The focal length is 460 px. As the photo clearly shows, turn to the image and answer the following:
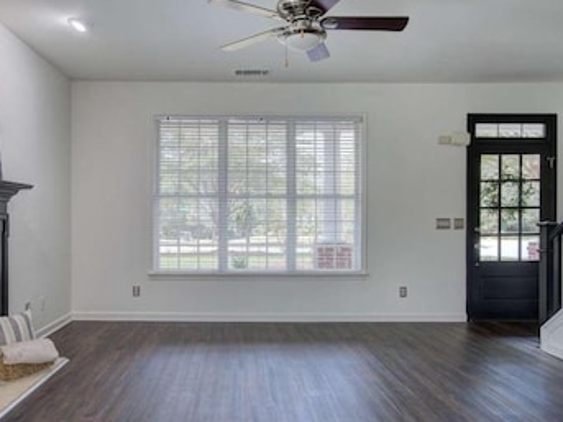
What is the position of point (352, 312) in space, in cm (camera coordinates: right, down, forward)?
(80, 120, 545)

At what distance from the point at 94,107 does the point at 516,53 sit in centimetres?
447

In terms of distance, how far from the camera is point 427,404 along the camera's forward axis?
10.2 ft

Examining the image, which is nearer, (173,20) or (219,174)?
(173,20)

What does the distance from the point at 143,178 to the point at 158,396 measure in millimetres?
2853

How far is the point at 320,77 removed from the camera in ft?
17.4

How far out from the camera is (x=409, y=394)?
3265 millimetres

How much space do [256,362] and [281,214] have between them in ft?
6.58

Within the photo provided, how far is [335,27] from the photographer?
2.96 meters

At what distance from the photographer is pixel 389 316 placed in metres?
5.50

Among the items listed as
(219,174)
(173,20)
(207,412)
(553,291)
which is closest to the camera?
(207,412)

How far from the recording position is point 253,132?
541 cm

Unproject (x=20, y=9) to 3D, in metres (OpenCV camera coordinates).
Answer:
(-2.03, -1.56, 3.42)

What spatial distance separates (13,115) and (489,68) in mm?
4762

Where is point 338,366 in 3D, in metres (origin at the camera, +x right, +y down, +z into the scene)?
(0.46, 1.29, 3.83)

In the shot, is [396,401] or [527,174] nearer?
[396,401]

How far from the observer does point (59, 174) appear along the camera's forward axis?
484cm

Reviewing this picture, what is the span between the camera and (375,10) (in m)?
3.63

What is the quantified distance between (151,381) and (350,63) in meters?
3.56

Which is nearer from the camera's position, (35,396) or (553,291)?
(35,396)

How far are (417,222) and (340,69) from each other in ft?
6.53

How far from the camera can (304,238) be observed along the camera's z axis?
17.9ft

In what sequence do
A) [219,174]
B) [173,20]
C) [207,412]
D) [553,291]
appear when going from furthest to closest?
[219,174]
[553,291]
[173,20]
[207,412]
